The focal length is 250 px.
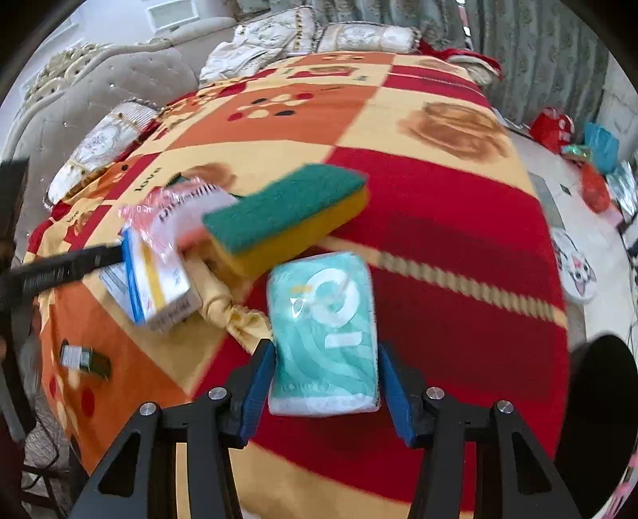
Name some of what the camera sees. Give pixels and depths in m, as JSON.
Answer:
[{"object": "sponge", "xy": [287, 216], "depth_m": 0.140}, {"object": "teal tissue pack", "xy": [325, 331], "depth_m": 0.109}]

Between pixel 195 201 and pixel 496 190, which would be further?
pixel 496 190

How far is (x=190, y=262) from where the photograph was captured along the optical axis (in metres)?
0.14

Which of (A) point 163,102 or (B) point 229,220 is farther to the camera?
(A) point 163,102

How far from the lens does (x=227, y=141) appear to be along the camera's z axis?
0.947ft

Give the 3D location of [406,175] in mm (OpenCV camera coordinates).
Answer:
(78, -97, 198)

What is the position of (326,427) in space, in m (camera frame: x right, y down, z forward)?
(0.003, 0.076, 0.114)

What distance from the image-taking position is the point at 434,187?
0.19 metres

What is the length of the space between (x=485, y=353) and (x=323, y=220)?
0.424 ft

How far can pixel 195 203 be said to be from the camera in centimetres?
15.6

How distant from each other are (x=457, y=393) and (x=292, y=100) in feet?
1.49

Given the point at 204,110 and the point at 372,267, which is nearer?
the point at 372,267

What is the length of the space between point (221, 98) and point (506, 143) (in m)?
0.62

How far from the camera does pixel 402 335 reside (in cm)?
13.3

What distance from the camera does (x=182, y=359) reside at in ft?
0.47

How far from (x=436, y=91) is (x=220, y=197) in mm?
443

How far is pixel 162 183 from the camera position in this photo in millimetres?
268

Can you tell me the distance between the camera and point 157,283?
129 mm
